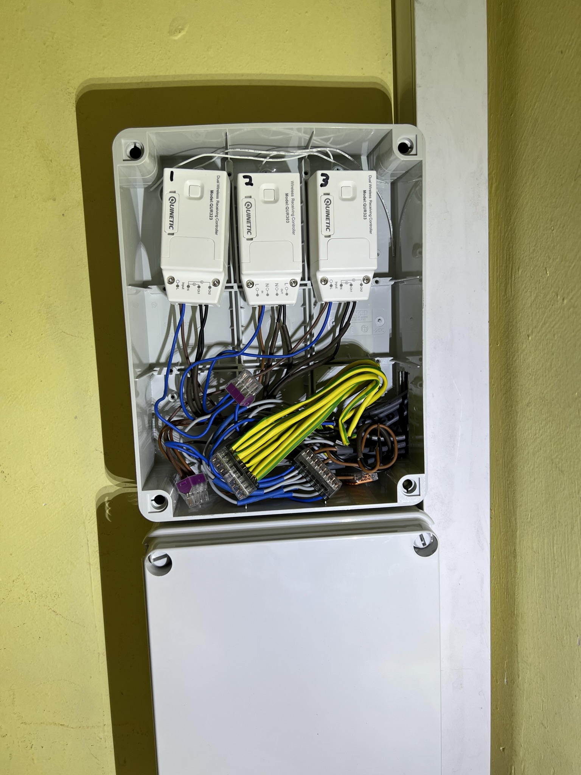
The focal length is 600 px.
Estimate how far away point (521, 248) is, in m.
0.432
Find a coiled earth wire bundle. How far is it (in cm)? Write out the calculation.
Position in the image: (311, 416)
Edge pixels: (240, 459), (382, 373)
Size in the image = √((382 - 240)² + (459 - 373)²) = 166 px
True size ≈ 12.0 cm
Depth = focal length × true size / size in the image = 600 × 12.0 / 166 = 43.4 cm
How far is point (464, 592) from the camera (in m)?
0.492
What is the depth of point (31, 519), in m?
0.496
